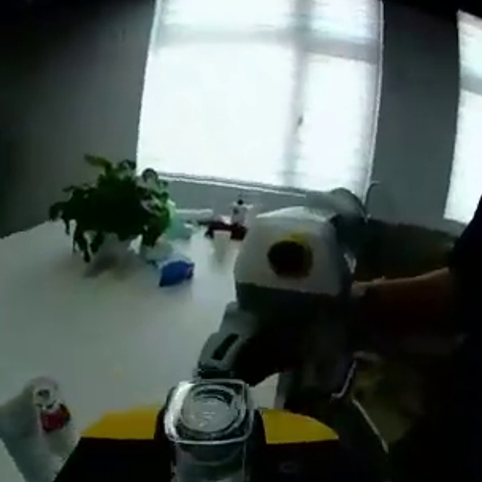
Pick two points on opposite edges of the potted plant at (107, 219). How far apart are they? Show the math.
True size ≈ 32.8 cm
Edge pixels: (82, 257), (138, 174)
Size in pixels = √((138 - 82)² + (257 - 174)²) = 100 px
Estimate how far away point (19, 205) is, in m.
2.909
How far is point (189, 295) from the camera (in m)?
0.932
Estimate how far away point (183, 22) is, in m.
2.215
